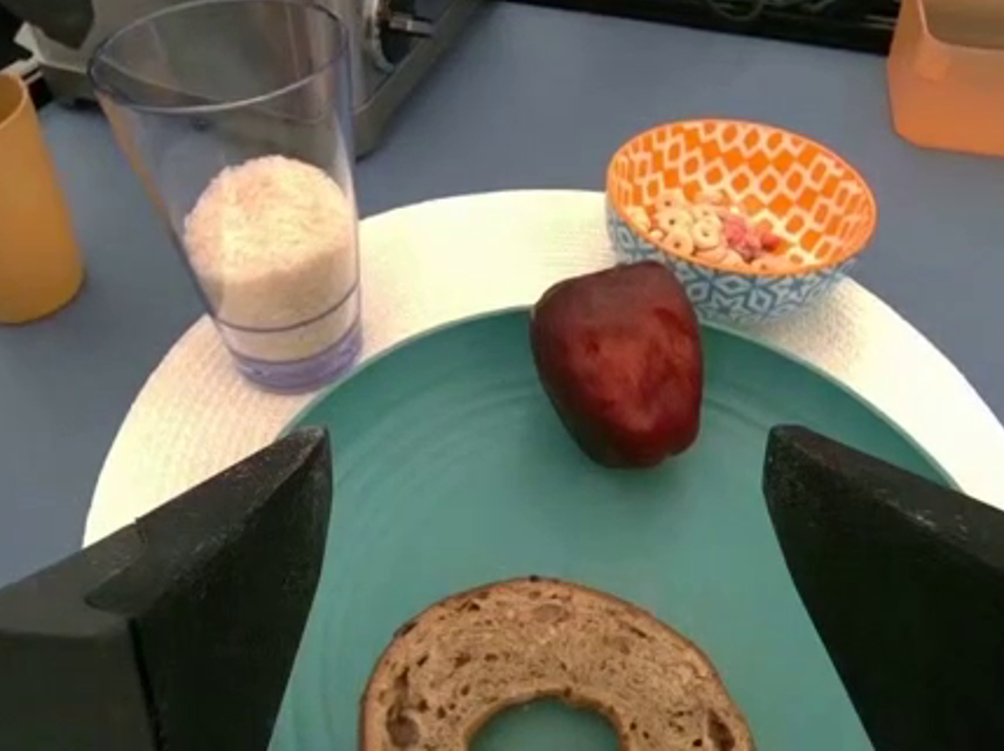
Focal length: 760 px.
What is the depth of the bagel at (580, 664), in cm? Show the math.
Physical size ≈ 9.8 cm
Endpoints: (380, 664), (710, 664)
Apparent size = 710 - 380 = 330 px
Depth = focal length · physical size / apparent size = 760 · 9.8 / 330 = 22.6 cm
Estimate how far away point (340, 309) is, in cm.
32.4
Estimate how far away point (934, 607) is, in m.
0.072
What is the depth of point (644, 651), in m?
0.227
